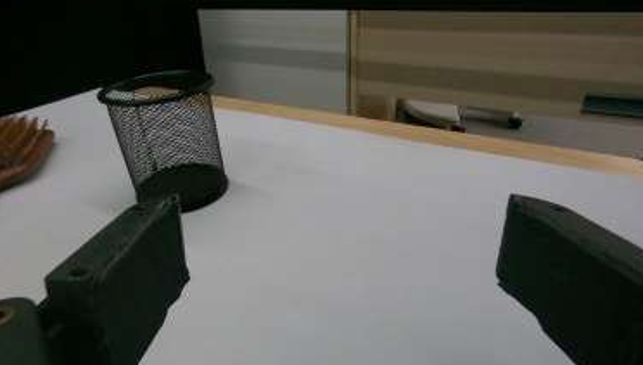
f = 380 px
real distance the spot at 564,54 to the spot at 543,256 = 136.5 cm.
the spot at 522,137 depth (from camera) = 185.6 cm.
depth of the spot at 277,210 = 31.4 cm.
farther-by the spot at 496,218 vs the spot at 543,256 = 21.1 cm.
the spot at 586,346 z distance from camera = 7.5 cm.
Distance (the spot at 586,346, the spot at 496,218) = 23.6 cm.
